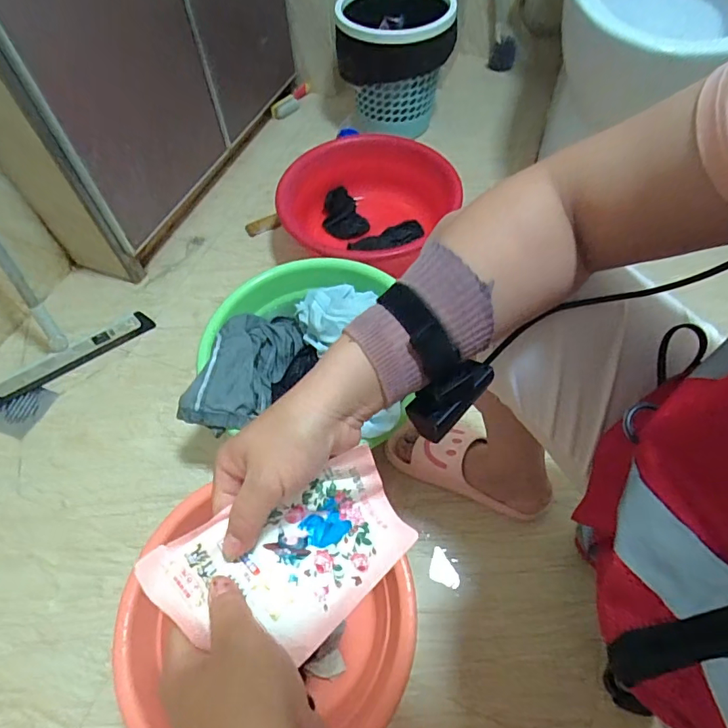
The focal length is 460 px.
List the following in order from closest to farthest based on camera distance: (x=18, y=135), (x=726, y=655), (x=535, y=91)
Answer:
(x=726, y=655)
(x=18, y=135)
(x=535, y=91)

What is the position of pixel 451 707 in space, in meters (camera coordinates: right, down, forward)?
(0.110, 0.433, 0.593)

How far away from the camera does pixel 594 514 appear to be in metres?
0.35

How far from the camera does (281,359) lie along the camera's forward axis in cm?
74.0

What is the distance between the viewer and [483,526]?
0.70 m

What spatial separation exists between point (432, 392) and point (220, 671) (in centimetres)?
20.2

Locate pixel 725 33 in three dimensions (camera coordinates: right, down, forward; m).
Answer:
(0.559, -0.513, 0.712)

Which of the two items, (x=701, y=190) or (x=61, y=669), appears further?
(x=61, y=669)

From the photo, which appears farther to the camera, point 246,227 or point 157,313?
point 246,227

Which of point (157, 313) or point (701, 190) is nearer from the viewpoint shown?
point (701, 190)

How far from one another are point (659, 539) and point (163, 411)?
753 millimetres

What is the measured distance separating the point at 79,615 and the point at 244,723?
1.944 feet

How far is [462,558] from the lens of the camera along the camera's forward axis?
0.68 m

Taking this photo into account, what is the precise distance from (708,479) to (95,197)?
0.92 m

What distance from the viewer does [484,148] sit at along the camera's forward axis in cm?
118.8

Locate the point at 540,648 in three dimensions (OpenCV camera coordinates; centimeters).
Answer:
(23.3, 37.4, 62.1)

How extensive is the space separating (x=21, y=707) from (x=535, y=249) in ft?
2.66

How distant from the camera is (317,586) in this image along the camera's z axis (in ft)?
1.01

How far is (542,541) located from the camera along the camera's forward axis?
689 mm

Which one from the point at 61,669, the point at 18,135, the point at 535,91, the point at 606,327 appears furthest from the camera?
the point at 535,91

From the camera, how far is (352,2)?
39.45 inches

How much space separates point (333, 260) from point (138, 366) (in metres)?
0.42

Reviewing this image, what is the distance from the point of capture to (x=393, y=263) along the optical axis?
0.82 meters
